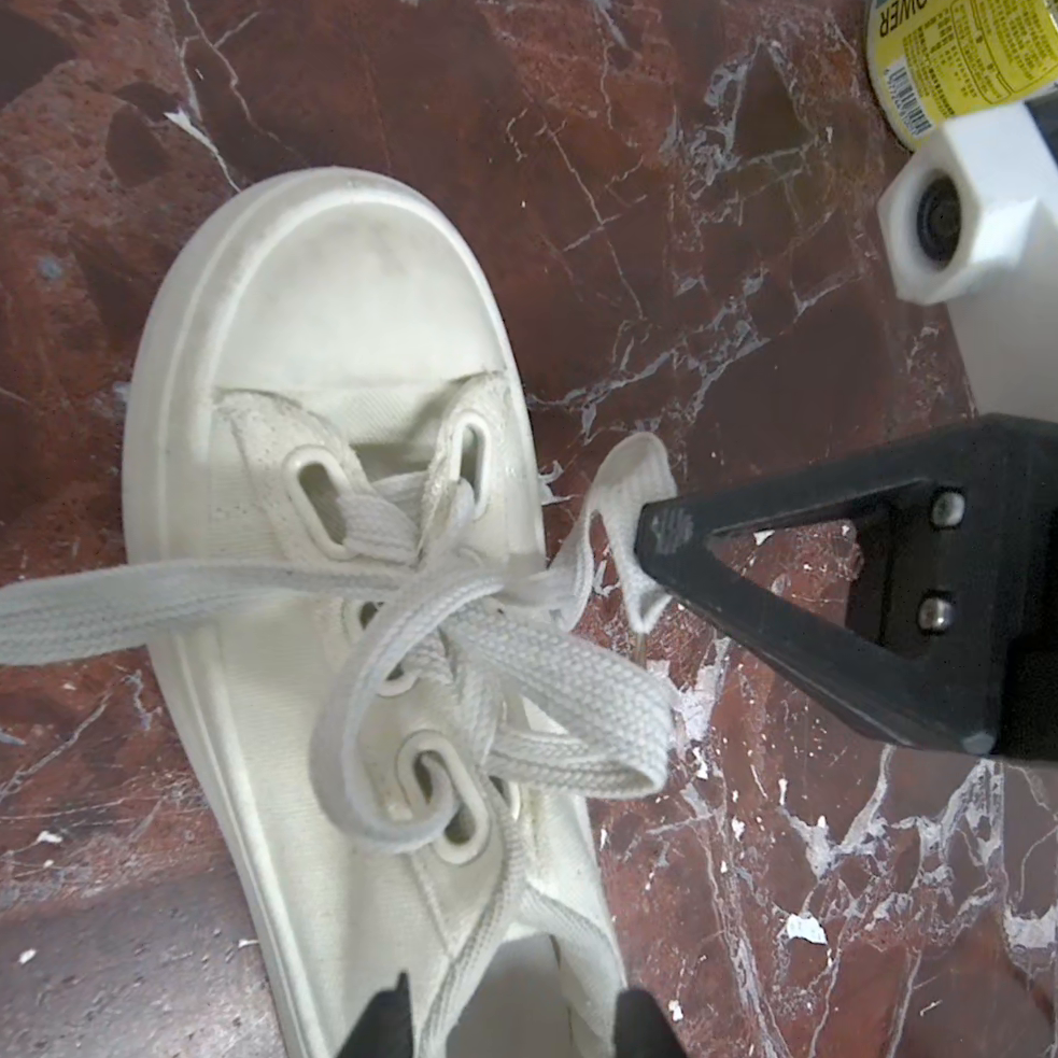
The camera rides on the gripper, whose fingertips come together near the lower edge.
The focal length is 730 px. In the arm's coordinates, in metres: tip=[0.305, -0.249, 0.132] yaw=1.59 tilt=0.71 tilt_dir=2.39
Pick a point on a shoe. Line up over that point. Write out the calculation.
Shoe: at (340, 591)
Going straight down, the gripper lands at: (367, 909)
Error right in the picture ≈ -0.002 m
Error up in the picture ≈ 0.057 m
Picture right, in the arm's axes = (cos(yaw), sin(yaw)) = (cos(1.59), sin(1.59)) = (-0.019, 1.000)
Picture up, in the arm's axes = (-sin(yaw), cos(yaw)) = (-1.000, -0.019)
Move = error right × picture right + error up × picture up = -0.002 × (-0.019, 1.000) + 0.057 × (-1.000, -0.019) = (-0.057, -0.003) m
New position = tip + move = (0.305, -0.249) + (-0.057, -0.003) = (0.248, -0.252) m
Length of the move = √((-0.057)² + (-0.003)²) = 0.057 m
Lined up before the move (within 0.02 m)? 0.057 ≥ 0.02, so no
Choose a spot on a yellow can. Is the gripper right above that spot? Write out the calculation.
Yellow can: at (972, 40)
Going straight down, the gripper lands at: (367, 909)
Error right in the picture ≈ 0.261 m
Error up in the picture ≈ 0.271 m
Picture right, in the arm's axes = (cos(yaw), sin(yaw)) = (cos(1.59), sin(1.59)) = (-0.019, 1.000)
Picture up, in the arm's axes = (-sin(yaw), cos(yaw)) = (-1.000, -0.019)
Move = error right × picture right + error up × picture up = 0.261 × (-0.019, 1.000) + 0.271 × (-1.000, -0.019) = (-0.276, 0.256) m
New position = tip + move = (0.305, -0.249) + (-0.276, 0.256) = (0.029, 0.007) m
Length of the move = √((-0.276)² + 0.256²) = 0.376 m
Lined up (within 0.02 m)? 0.376 ≥ 0.02, so no
